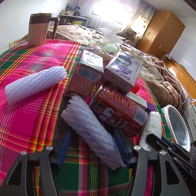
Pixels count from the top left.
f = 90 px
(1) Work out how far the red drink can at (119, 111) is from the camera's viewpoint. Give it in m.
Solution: 0.115 metres
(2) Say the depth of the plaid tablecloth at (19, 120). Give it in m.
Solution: 0.091 metres
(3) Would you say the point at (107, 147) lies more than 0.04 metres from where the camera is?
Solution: yes
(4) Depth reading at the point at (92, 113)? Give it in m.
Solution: 0.115 metres
